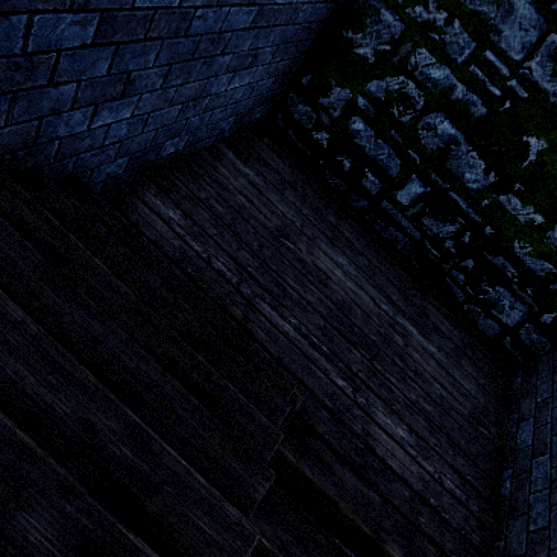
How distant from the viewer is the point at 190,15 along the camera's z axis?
2.85 meters

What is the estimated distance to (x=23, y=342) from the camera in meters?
1.48

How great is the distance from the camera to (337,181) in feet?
17.8

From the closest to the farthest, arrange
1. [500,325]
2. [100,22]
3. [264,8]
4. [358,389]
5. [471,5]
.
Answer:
[100,22] < [264,8] < [358,389] < [471,5] < [500,325]

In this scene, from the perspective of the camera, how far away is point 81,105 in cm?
265

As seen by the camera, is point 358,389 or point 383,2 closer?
point 358,389

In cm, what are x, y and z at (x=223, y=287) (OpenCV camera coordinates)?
(-41, 8, 369)

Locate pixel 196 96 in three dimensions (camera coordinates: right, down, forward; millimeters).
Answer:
(-602, -1335, 3696)

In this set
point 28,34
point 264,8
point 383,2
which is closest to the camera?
point 28,34

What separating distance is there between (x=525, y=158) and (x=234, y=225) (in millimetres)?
2744

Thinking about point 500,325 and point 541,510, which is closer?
point 541,510

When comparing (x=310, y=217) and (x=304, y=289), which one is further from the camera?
(x=310, y=217)

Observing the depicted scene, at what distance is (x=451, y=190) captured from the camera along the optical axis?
4923 mm

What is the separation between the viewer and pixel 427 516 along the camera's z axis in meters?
3.43

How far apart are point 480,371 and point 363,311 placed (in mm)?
1567

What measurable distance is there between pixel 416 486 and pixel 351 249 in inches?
93.5

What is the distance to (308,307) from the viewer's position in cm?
410

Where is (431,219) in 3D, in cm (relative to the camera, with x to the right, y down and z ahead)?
(162, -61, 514)

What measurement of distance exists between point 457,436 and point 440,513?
82cm

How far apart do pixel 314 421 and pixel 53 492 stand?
2.47 metres

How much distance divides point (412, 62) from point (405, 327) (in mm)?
2465

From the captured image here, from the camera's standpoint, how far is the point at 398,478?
3.50m

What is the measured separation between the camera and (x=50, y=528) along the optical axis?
1.07 m
